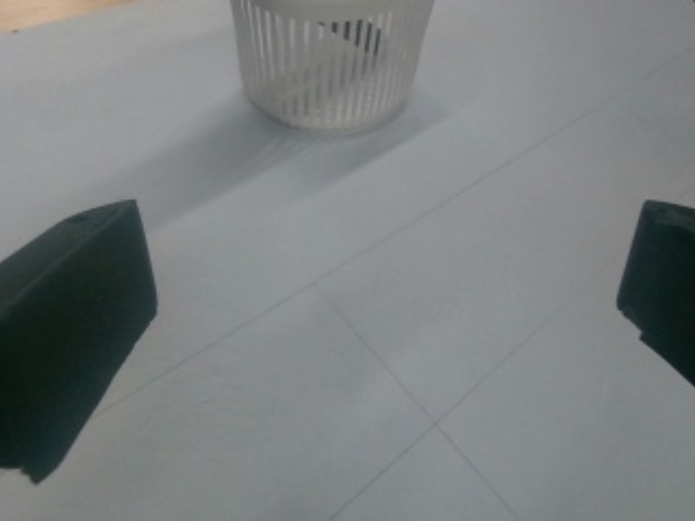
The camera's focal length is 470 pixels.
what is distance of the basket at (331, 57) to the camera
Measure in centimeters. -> 26.6
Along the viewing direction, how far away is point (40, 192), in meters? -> 0.264
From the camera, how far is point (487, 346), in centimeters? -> 24.0
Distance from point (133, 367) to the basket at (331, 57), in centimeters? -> 19.2
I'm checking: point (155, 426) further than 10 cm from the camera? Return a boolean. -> True
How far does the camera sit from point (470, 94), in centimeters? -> 36.2
